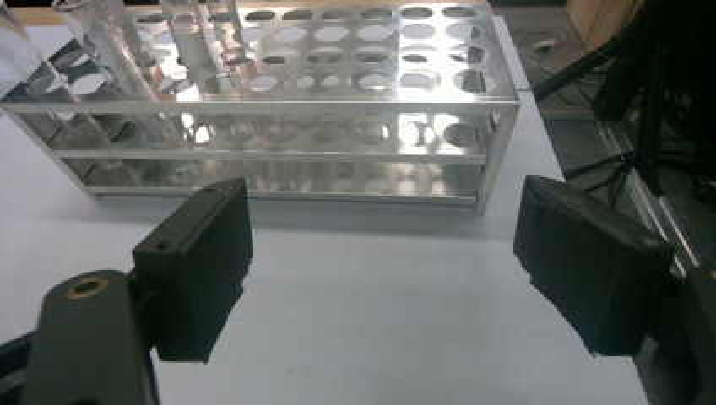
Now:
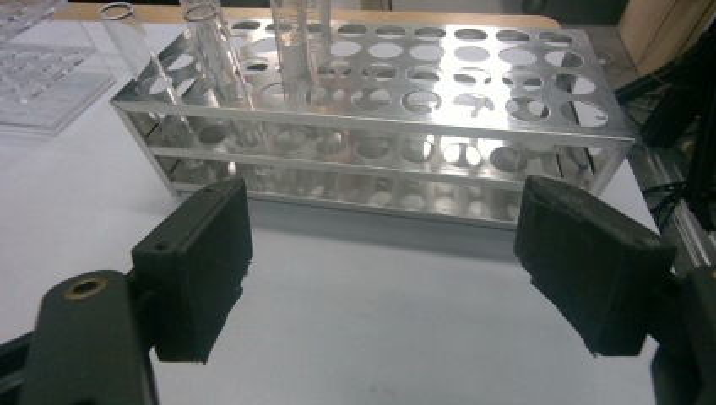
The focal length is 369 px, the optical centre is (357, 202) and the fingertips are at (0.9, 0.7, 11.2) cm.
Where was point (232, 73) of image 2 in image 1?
[131, 64]
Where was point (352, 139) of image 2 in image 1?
[282, 125]
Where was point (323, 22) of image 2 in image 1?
[232, 11]
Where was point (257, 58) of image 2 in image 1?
[160, 49]
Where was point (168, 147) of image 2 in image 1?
[76, 149]
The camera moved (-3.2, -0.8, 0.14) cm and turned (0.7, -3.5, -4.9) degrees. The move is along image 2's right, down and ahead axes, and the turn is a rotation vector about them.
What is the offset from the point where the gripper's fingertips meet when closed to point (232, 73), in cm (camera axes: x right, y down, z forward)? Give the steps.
Match in image 1: (131, 64)
Lens distortion: small
Without the rotation = (131, 64) rotated by (-0.7, 3.5, 4.9) degrees = (174, 56)
Parallax in x = 174 − 232 = -58 px
Pixels from centre = 174 − 357 = -183 px
Depth = (focal length × move right − pixels from centre × move ahead) ÷ parallax = (369 × (-3.2) − (-183) × 0.14) ÷ (-58) = (-1180.8 − (-25.62)) ÷ (-58) = -1155.18 ÷ (-58) = 19.9 cm
Right of the camera = (x − centre x) × depth ÷ focal length = (232 − 357) × 19.9 ÷ 369 = -6.7 cm
Down from the camera = (y − centre y) × depth ÷ focal length = (73 − 202) × 19.9 ÷ 369 = -7.0 cm
From the fingertips = (right, down, depth) − fingertips = (-6.7, -7.0, 19.9) − (0.9, 0.7, 11.2) = (-7.6, -7.7, 8.7) cm
If I closed now, would that point be between the fingertips? no
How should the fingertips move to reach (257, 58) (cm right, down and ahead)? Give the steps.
Match in image 1: (160, 49)
Lens distortion: small
Without the rotation = (160, 49) rotated by (-0.7, 3.5, 4.9) degrees = (202, 44)
Parallax in x = 202 − 257 = -55 px
Pixels from centre = 202 − 357 = -155 px
Depth = (focal length × move right − pixels from centre × move ahead) ÷ parallax = (369 × (-3.2) − (-155) × 0.14) ÷ (-55) = (-1180.8 − (-21.7)) ÷ (-55) = -1159.1 ÷ (-55) = 21.1 cm
Right of the camera = (x − centre x) × depth ÷ focal length = (257 − 357) × 21.1 ÷ 369 = -5.7 cm
Down from the camera = (y − centre y) × depth ÷ focal length = (58 − 202) × 21.1 ÷ 369 = -8.2 cm
From the fingertips = (right, down, depth) − fingertips = (-5.7, -8.2, 21.1) − (0.9, 0.7, 11.2) = (-6.6, -8.9, 9.9) cm
If I closed now, would that point be between the fingertips? no
